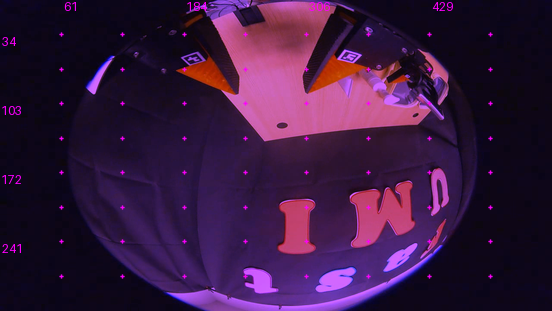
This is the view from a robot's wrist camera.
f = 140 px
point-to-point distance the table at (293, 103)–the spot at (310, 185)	423 millimetres
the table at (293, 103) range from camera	509 millimetres
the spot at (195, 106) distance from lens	681 millimetres
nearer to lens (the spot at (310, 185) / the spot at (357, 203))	the spot at (357, 203)
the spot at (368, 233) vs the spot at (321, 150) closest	the spot at (368, 233)
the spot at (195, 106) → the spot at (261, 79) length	534 millimetres
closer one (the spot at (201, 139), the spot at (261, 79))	the spot at (261, 79)
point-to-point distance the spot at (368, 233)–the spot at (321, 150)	539 millimetres
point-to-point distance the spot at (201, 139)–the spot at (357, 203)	885 millimetres
